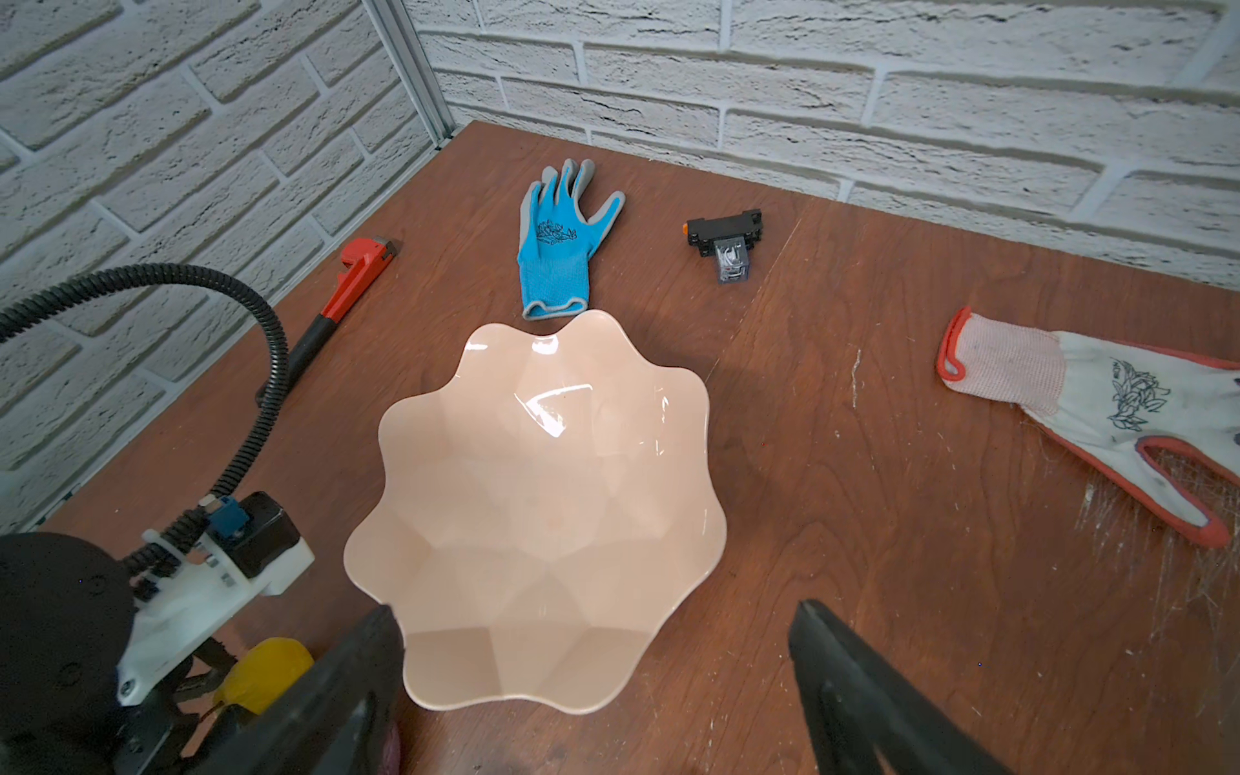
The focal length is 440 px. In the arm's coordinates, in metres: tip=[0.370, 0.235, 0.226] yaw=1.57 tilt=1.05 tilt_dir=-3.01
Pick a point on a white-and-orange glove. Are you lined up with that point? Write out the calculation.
White-and-orange glove: at (1087, 402)
Spot straight below the gripper: (669, 658)
Offset right in the picture ≈ 0.295 m
Offset up in the picture ≈ 0.135 m
Picture right, in the arm's axes = (cos(yaw), sin(yaw)) = (cos(1.57), sin(1.57)) = (0.001, 1.000)
Picture up, in the arm's axes = (-sin(yaw), cos(yaw)) = (-1.000, 0.001)
Move = offset right · picture right + offset up · picture up = 0.295 · (0.001, 1.000) + 0.135 · (-1.000, 0.001) = (-0.135, 0.295) m
Goal = tip + move = (0.370, 0.235) + (-0.135, 0.295) = (0.235, 0.530) m
Length of the move = √((-0.135)² + 0.295²) = 0.324 m
Lined up (within 0.02 m)? 0.324 ≥ 0.02, so no
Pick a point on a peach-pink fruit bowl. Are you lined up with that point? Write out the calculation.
Peach-pink fruit bowl: at (550, 471)
Spot straight below the gripper: (669, 658)
Offset right in the picture ≈ -0.082 m
Offset up in the picture ≈ 0.121 m
Picture right, in the arm's axes = (cos(yaw), sin(yaw)) = (cos(1.57), sin(1.57)) = (0.001, 1.000)
Picture up, in the arm's axes = (-sin(yaw), cos(yaw)) = (-1.000, 0.001)
Move = offset right · picture right + offset up · picture up = -0.082 · (0.001, 1.000) + 0.121 · (-1.000, 0.001) = (-0.121, -0.082) m
Goal = tip + move = (0.370, 0.235) + (-0.121, -0.082) = (0.249, 0.153) m
Length of the move = √((-0.121)² + (-0.082)²) = 0.146 m
Lined up (within 0.02 m)? 0.146 ≥ 0.02, so no
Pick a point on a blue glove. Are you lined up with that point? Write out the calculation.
Blue glove: at (557, 242)
Spot straight below the gripper: (669, 658)
Offset right in the picture ≈ -0.087 m
Offset up in the picture ≈ 0.369 m
Picture right, in the arm's axes = (cos(yaw), sin(yaw)) = (cos(1.57), sin(1.57)) = (0.001, 1.000)
Picture up, in the arm's axes = (-sin(yaw), cos(yaw)) = (-1.000, 0.001)
Move = offset right · picture right + offset up · picture up = -0.087 · (0.001, 1.000) + 0.369 · (-1.000, 0.001) = (-0.369, -0.087) m
Goal = tip + move = (0.370, 0.235) + (-0.369, -0.087) = (0.001, 0.148) m
Length of the move = √((-0.369)² + (-0.087)²) = 0.379 m
Lined up (within 0.02 m)? 0.379 ≥ 0.02, so no
